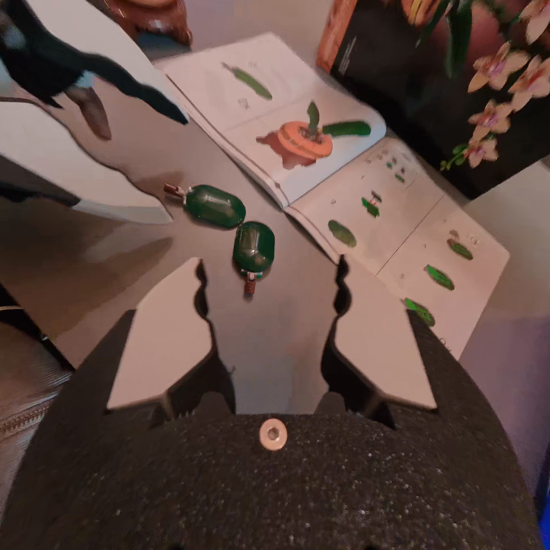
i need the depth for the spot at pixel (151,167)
190 millimeters.
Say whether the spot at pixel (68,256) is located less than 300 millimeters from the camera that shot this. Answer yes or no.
Yes.
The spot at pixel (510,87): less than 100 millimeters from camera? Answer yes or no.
No.
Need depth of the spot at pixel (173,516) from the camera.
39 millimeters.
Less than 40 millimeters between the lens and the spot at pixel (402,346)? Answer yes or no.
No.
